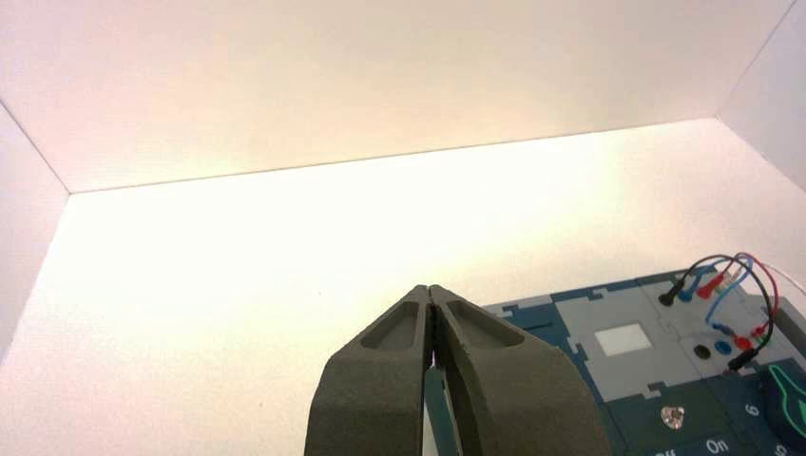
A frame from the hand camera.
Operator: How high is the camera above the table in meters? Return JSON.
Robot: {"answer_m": 0.439}
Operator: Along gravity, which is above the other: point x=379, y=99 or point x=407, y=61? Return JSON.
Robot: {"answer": "point x=407, y=61"}
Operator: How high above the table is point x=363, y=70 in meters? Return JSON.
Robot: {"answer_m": 0.147}
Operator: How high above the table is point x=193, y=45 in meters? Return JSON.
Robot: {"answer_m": 0.197}
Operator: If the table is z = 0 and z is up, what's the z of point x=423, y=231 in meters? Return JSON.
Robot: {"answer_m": 0.000}
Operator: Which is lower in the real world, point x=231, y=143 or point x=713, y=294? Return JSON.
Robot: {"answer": "point x=231, y=143"}
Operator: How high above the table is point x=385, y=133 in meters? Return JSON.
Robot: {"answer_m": 0.043}
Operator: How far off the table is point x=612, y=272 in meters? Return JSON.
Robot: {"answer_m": 0.000}
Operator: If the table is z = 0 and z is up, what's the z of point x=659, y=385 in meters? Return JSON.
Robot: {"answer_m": 0.087}
